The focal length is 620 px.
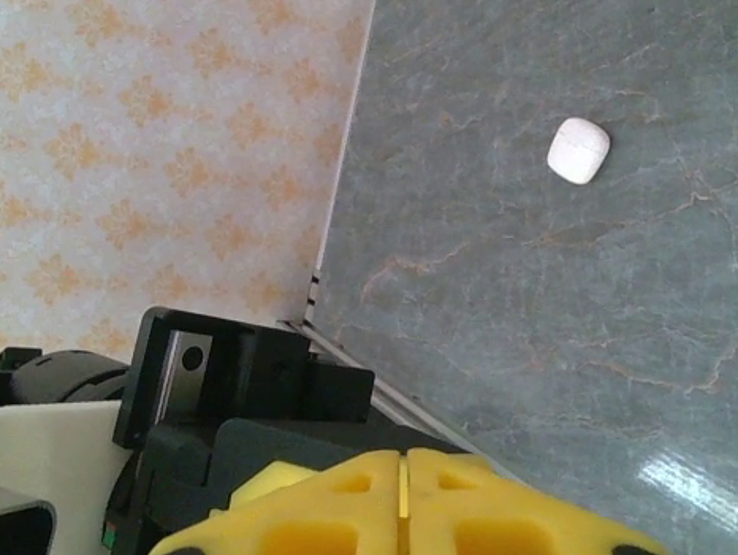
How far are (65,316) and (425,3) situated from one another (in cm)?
53.0

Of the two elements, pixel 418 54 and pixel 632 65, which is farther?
pixel 418 54

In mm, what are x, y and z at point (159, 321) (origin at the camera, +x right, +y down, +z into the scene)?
(-51, 11, 156)

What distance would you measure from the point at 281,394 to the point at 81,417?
4.9 cm

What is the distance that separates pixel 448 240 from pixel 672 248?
0.225 meters

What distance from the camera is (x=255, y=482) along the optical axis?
129mm

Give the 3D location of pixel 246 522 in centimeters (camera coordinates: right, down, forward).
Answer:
(-1.4, 2.7, 7.1)

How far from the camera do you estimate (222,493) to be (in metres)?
0.132

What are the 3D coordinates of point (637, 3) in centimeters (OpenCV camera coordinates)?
(19.8, -20.2, 43.5)

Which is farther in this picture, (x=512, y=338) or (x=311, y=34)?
(x=311, y=34)

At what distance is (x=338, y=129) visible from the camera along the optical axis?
839 mm

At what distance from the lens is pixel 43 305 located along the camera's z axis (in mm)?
705

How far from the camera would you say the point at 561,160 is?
18.18 inches

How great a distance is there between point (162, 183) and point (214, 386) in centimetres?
62.1

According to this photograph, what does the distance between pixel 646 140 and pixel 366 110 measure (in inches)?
14.72

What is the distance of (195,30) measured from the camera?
0.706 m

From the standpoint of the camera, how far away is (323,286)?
0.777 m

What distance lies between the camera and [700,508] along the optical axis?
38.3cm

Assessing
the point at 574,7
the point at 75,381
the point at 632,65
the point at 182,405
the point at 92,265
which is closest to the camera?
the point at 182,405

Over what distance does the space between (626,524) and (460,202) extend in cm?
30.2

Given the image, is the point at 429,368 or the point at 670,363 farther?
the point at 429,368

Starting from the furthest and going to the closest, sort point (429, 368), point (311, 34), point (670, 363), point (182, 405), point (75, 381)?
point (311, 34) > point (429, 368) > point (670, 363) > point (75, 381) > point (182, 405)

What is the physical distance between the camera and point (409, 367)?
63.0 centimetres
